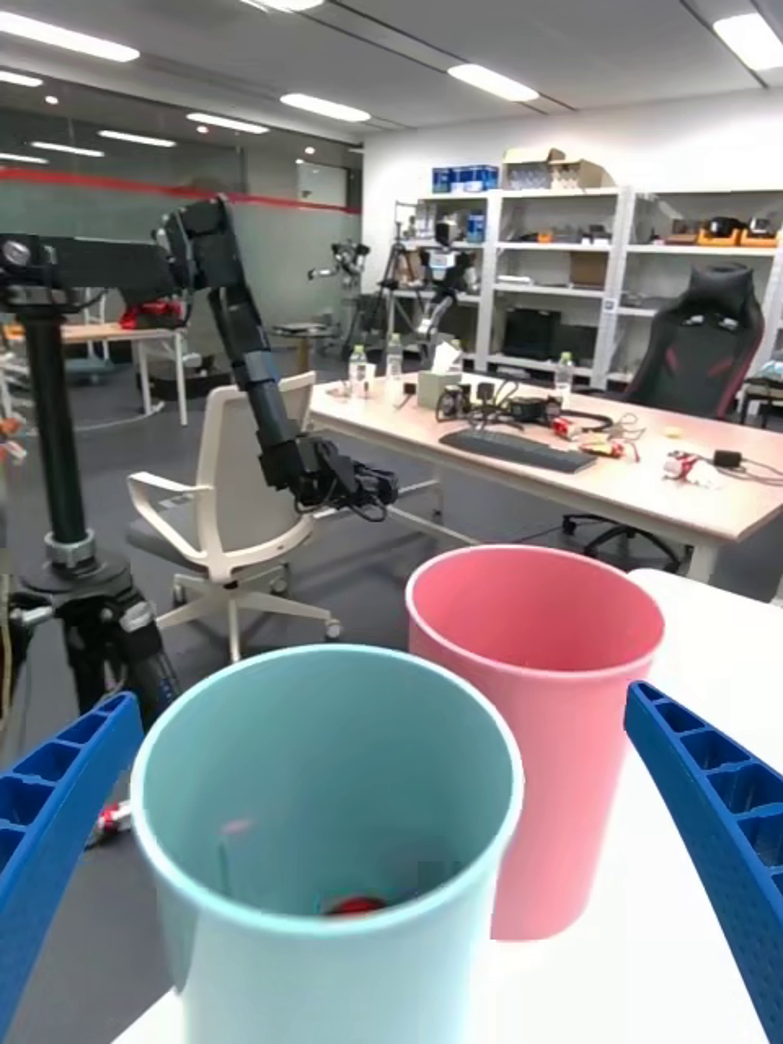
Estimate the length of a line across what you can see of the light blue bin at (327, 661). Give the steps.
Real size ≈ 13.5 cm
Opposite edges: (137, 844), (508, 844)
Size in pixels = 508 - 137 = 371 px
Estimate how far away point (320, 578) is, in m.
2.669
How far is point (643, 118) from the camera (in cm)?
614.1
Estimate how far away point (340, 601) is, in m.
2.493
